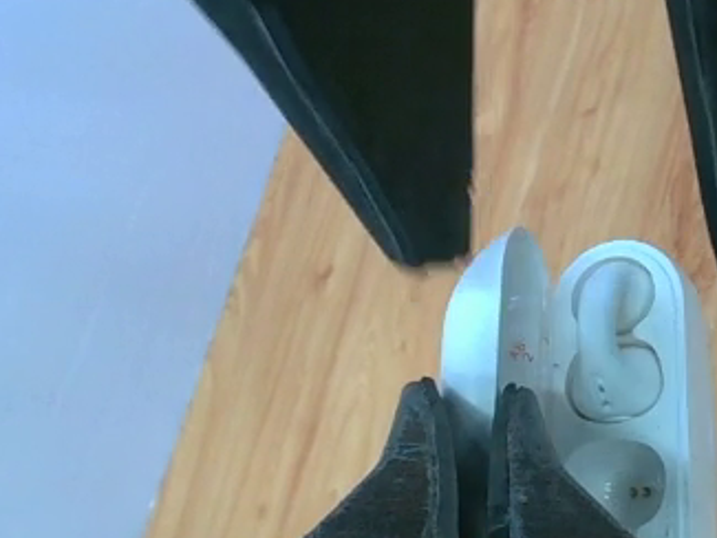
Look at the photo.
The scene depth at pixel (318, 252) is 627 mm.
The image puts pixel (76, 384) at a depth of 588 mm.
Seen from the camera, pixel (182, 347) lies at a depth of 643 mm.
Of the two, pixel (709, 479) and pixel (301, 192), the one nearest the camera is pixel (709, 479).
